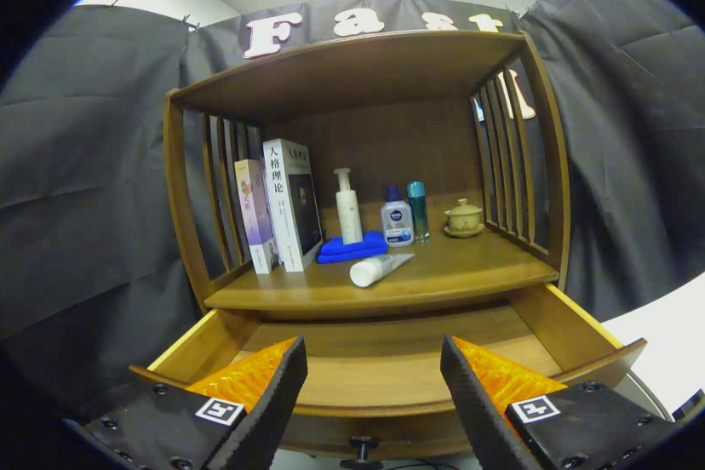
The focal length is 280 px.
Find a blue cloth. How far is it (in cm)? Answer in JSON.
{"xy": [335, 251], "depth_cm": 52.4}
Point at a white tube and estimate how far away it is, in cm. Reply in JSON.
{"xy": [376, 266], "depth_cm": 38.2}
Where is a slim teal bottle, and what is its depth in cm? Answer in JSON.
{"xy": [415, 189], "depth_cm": 56.1}
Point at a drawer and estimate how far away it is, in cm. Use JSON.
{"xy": [373, 393], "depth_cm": 29.7}
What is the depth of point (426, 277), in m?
0.389
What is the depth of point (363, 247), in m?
0.528
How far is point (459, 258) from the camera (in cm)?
44.8
